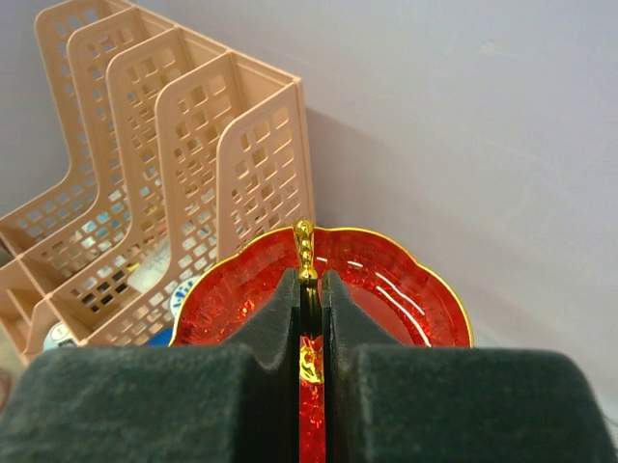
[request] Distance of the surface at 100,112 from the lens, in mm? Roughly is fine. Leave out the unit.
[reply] 425
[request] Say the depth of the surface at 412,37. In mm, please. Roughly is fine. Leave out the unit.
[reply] 284
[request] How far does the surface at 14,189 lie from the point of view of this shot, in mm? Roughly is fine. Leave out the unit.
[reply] 529
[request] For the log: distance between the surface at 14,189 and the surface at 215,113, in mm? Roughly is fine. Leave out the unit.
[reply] 382
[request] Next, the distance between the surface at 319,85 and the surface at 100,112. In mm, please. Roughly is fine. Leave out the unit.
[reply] 250
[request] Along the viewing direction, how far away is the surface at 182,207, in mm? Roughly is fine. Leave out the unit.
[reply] 376
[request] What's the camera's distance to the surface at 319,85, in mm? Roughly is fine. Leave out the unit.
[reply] 384
